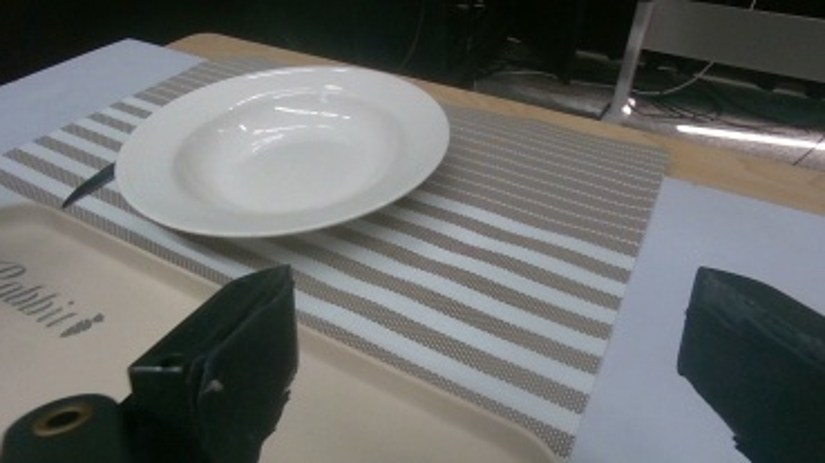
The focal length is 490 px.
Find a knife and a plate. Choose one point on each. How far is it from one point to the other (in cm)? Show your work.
Knife: pixel (99, 180), depth: about 34.3 cm
Plate: pixel (285, 150), depth: about 36.0 cm
Gap in the image plane: about 13.0 cm
Depth gap = 36.0 - 34.3 = 1.7 cm
Total distance = sqrt(gap in the image plane^2 + depth gap^2) = sqrt(13.0^2 + 1.7^2) = 13.1 cm
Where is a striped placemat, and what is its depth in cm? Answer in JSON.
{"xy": [468, 285], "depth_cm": 27.2}
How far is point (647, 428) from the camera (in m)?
0.212
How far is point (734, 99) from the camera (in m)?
1.760
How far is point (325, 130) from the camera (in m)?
0.376
